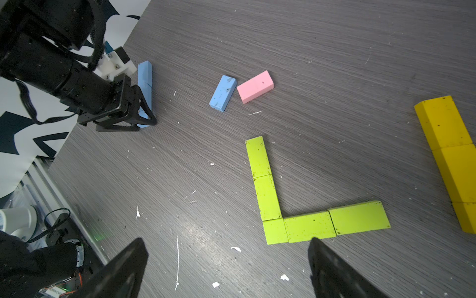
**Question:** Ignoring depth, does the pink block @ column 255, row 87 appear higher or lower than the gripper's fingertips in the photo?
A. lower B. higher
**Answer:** B

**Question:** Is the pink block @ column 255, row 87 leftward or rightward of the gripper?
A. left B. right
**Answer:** B

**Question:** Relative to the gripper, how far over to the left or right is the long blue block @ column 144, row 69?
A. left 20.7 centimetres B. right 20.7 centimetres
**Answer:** A

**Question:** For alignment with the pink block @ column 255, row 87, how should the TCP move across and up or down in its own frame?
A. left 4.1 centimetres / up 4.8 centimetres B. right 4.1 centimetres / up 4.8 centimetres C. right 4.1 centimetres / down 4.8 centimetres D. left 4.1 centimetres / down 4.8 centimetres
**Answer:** B

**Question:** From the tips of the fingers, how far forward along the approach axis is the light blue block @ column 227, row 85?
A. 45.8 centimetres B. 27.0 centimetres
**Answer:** B

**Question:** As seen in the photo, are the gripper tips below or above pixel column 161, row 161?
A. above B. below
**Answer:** B

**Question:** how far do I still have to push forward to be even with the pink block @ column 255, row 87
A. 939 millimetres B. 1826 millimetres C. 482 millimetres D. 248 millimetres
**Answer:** D

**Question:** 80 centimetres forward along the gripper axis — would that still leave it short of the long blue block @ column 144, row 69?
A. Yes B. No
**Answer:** B

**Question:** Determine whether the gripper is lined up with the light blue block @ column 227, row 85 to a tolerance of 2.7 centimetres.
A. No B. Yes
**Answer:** A

